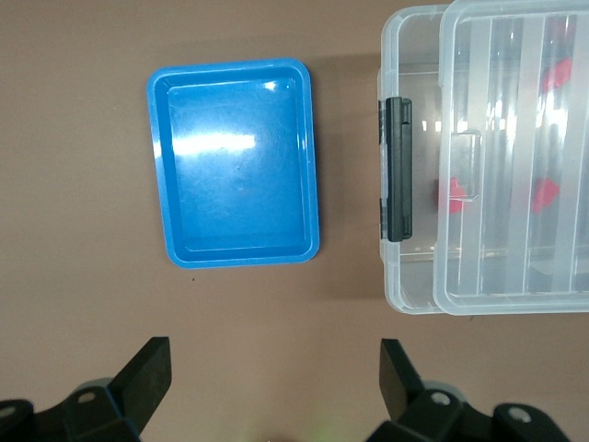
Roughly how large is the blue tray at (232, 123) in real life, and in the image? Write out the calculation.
True span ≈ 32.8 cm
Edges: (227, 63), (239, 264)
Span in the image = √((239 − 227)² + (264 − 63)²) = 201 px
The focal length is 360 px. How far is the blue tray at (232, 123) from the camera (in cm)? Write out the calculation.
Distance from the camera = focal length × true span ÷ span in the image = 360 × 32.8 ÷ 201 = 58.7 cm
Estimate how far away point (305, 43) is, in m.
0.58
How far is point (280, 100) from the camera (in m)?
0.59
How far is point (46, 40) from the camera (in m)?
0.58
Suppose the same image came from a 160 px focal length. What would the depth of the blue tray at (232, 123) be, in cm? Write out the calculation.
Distance from the camera = focal length × true span ÷ span in the image = 160 × 32.8 ÷ 201 = 26.1 cm
